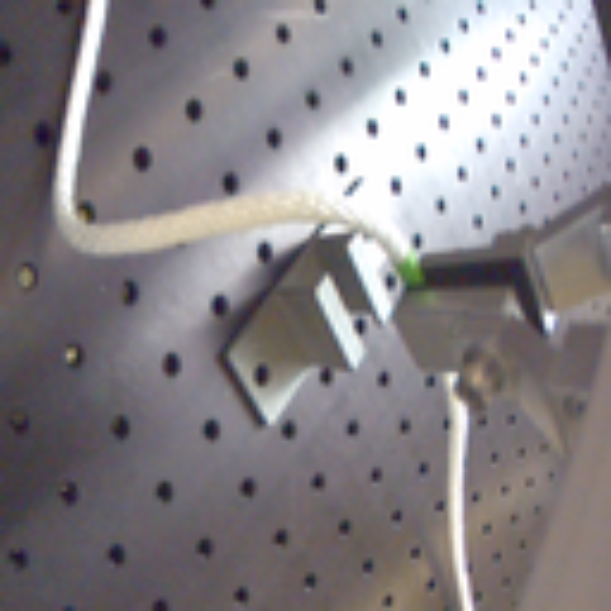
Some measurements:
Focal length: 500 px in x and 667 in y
**Is the spot at x=93, y=503 nearer than 0.11 meters to the camera or not?**
No.

**Report the depth value at the spot at x=474, y=236. Use metres. Tell me briefly.**
Roughly 0.276 meters.

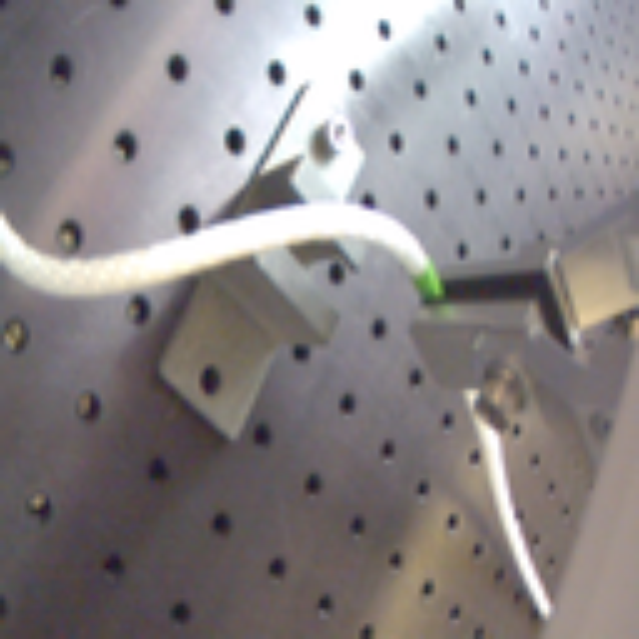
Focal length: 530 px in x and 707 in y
**Is the spot at x=431, y=516 nearer than 0.42 meters to the camera or not?**
Yes.

**Report the depth value at the spot at x=491, y=172. Use metres. Tell me briefly.**
Roughly 0.235 meters.

